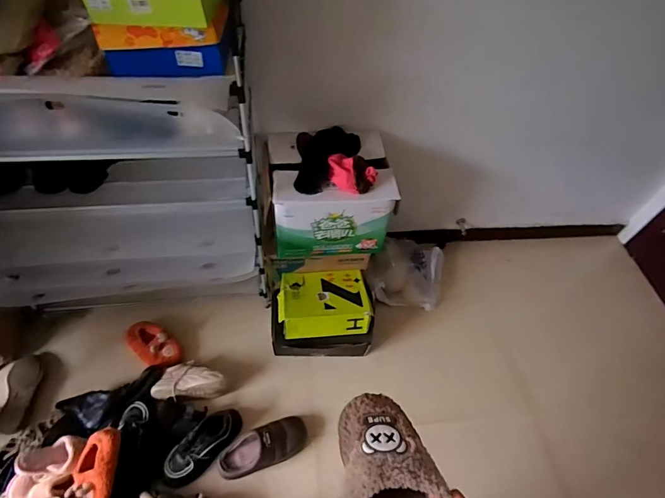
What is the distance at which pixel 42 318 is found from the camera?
5.023 feet

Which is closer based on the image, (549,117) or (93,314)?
(93,314)

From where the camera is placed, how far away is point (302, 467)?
1.29 meters

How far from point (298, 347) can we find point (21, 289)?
86.4 centimetres

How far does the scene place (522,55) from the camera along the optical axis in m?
1.69

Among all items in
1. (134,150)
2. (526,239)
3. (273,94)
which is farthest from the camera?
(526,239)

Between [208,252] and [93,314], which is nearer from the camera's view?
[208,252]

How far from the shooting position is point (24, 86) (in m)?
0.80

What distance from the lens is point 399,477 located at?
51.0cm

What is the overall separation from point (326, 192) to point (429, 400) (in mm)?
1063

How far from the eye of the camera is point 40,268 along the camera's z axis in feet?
3.71

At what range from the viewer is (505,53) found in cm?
174.0

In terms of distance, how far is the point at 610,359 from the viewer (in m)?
1.77

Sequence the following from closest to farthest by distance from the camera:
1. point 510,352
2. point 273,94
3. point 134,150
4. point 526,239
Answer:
point 134,150 → point 273,94 → point 510,352 → point 526,239

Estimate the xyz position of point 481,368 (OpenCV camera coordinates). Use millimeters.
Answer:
(654, 524, 1736)

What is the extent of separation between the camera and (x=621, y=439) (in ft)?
5.22

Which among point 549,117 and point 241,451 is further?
point 549,117

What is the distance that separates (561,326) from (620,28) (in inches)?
49.00

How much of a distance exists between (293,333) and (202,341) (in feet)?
1.53

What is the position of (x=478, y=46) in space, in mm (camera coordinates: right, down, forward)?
(664, -922, 1801)

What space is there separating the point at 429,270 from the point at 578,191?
89.6 cm

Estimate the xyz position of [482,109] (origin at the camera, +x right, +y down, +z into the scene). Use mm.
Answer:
(728, -676, 1915)

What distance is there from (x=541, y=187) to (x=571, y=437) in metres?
1.16
